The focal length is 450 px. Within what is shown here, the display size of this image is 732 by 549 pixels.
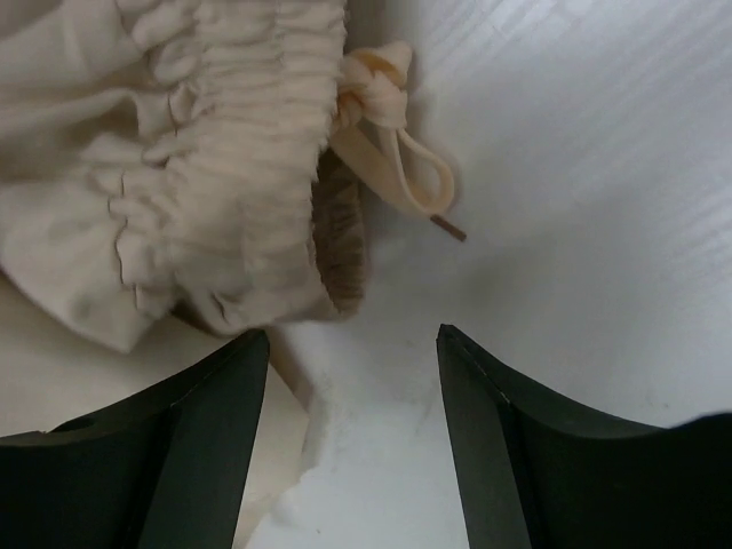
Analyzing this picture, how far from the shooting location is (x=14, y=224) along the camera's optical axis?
0.120 meters

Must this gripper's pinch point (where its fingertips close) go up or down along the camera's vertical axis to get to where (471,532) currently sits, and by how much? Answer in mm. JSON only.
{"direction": "down", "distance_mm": 39}

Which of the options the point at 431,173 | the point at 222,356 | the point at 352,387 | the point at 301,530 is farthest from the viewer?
the point at 301,530

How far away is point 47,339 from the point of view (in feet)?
0.432

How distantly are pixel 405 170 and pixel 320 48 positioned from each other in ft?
0.148

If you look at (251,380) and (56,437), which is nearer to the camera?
(56,437)

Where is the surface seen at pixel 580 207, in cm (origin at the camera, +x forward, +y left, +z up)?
(12.7, -6.0, 2.0)

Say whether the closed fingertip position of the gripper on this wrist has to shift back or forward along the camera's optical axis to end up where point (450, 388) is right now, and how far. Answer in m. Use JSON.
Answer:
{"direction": "back", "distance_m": 0.024}

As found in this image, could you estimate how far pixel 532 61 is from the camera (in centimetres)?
11.6

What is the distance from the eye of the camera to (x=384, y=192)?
0.140m

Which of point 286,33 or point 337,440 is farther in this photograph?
point 337,440

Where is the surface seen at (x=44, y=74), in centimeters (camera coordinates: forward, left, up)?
(11.6, 8.4, 5.3)

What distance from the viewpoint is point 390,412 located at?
0.198 meters

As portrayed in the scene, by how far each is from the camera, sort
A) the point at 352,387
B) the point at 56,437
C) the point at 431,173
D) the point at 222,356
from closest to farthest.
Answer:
the point at 56,437
the point at 222,356
the point at 431,173
the point at 352,387

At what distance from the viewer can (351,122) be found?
129mm

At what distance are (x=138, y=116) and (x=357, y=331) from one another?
0.108 metres

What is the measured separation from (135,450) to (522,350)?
0.411 ft

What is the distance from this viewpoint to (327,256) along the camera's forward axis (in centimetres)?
15.9

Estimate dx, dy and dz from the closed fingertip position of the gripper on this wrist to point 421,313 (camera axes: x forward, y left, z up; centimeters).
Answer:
(1.8, -2.5, 0.6)

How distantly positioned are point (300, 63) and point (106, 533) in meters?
0.107

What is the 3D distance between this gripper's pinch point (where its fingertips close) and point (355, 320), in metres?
0.034

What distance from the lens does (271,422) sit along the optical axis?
0.638 ft

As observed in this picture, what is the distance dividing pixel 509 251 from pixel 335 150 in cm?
6.2

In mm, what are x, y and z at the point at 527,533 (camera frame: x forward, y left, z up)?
(69, -25, -40)

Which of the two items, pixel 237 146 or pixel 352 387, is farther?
pixel 352 387

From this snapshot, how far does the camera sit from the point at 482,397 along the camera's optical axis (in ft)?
0.294
